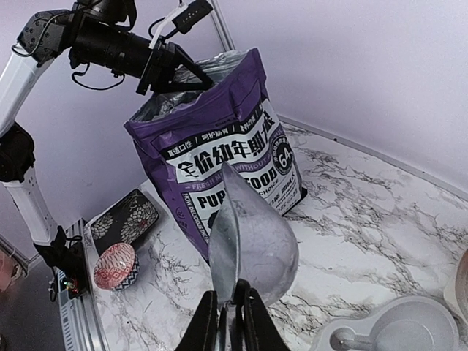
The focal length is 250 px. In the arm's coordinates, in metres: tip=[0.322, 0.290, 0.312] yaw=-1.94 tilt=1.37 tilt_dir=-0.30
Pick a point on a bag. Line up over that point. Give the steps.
Bag: pixel (189, 131)
Spot straight below the gripper: (230, 300)
Offset right in the image ~ -0.061 m
Offset up in the image ~ 0.229 m
Image right, in the arm's axes = (cos(yaw), sin(yaw)) = (cos(-1.94), sin(-1.94)) = (-0.361, -0.933)
Image up, in the arm's axes = (-sin(yaw), cos(yaw)) = (0.933, -0.361)
Move = offset right * image right + offset up * image up = -0.061 * (-0.361, -0.933) + 0.229 * (0.933, -0.361) = (0.236, -0.026) m
Target = tip + move = (0.322, 0.290) + (0.236, -0.026) = (0.558, 0.264) m
Distance to move = sqrt(0.236**2 + (-0.026)**2) = 0.237 m
Lined up to begin with (within 0.02 m)? 0.237 >= 0.02, so no
